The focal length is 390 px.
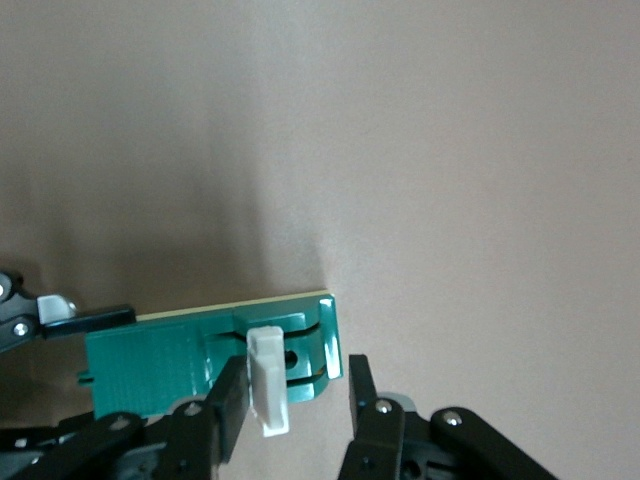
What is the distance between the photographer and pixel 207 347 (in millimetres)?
184

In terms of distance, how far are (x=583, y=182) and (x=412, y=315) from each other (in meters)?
0.149

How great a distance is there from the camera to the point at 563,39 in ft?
0.841

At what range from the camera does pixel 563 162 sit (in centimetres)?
25.5

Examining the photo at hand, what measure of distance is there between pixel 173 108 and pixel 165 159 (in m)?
0.029

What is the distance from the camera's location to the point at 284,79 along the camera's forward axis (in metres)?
0.223

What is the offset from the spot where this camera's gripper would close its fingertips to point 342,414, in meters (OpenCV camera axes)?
(0.023, 0.042, 0.064)

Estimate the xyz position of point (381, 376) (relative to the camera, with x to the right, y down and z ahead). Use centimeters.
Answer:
(3.5, 8.1, 23.2)

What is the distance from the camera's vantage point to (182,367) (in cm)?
18.2

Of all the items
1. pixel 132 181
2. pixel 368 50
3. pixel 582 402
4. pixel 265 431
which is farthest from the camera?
pixel 582 402

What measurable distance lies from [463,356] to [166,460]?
0.197 meters

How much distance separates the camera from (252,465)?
21.8cm

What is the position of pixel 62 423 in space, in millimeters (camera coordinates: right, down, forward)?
(-127, 89, 187)

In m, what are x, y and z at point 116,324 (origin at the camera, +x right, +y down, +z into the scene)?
(-0.099, 0.040, 0.184)

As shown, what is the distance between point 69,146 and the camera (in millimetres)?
202

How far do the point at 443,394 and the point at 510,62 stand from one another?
0.217 m

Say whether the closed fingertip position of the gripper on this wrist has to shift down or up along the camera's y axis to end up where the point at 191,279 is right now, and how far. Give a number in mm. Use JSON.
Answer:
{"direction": "up", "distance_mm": 39}

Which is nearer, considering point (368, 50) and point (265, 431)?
point (265, 431)

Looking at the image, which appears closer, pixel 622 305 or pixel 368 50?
pixel 368 50

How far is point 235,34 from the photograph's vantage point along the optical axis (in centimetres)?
21.8

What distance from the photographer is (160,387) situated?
0.180 metres

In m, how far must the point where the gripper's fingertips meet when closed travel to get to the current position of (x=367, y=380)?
0.039

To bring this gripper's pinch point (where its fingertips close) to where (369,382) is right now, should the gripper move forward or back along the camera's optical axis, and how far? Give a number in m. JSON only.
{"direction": "back", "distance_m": 0.027}

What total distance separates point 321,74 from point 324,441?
21.5 cm

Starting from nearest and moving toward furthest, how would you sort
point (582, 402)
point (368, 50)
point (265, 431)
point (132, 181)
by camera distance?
point (265, 431)
point (132, 181)
point (368, 50)
point (582, 402)

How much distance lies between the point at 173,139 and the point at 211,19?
7.2cm

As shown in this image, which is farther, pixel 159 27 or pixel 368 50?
pixel 368 50
